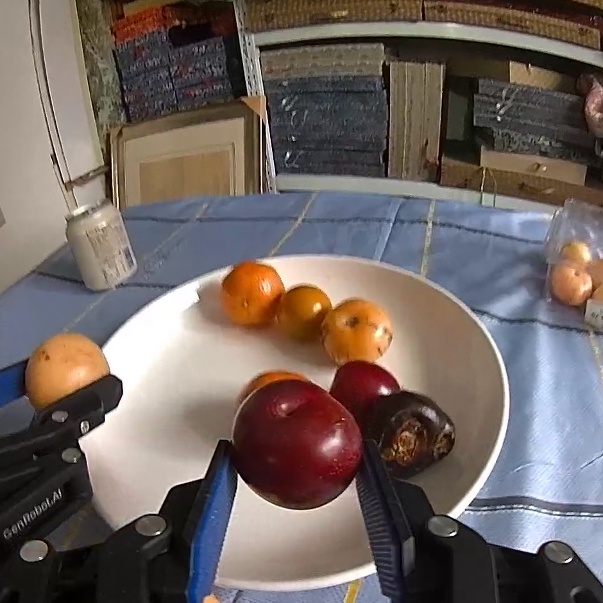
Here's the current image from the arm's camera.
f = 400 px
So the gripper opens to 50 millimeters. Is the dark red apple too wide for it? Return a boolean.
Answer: False
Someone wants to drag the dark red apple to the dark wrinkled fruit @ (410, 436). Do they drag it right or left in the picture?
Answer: Right.
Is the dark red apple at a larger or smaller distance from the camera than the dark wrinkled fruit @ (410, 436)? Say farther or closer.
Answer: Closer.
